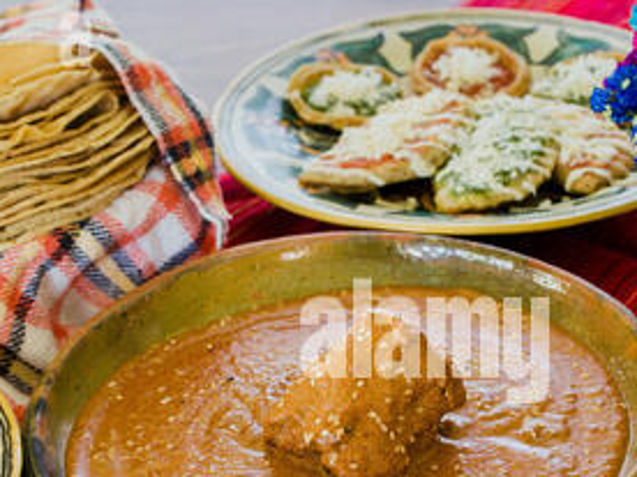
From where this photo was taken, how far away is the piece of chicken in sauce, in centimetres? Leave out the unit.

69.3

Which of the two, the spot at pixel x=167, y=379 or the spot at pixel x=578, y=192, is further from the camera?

spot at pixel x=578, y=192

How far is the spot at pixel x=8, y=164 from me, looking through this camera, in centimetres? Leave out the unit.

75.3

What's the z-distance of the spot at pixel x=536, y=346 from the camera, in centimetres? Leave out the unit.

75.2

